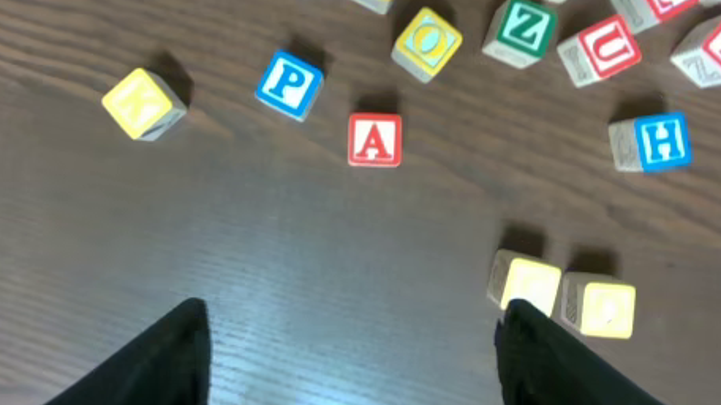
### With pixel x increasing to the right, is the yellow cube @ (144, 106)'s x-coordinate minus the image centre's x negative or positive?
negative

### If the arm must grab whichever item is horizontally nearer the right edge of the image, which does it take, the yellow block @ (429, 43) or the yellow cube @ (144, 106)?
the yellow block

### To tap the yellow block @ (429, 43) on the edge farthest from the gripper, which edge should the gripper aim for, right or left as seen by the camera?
right

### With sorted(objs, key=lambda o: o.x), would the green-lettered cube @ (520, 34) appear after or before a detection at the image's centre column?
after

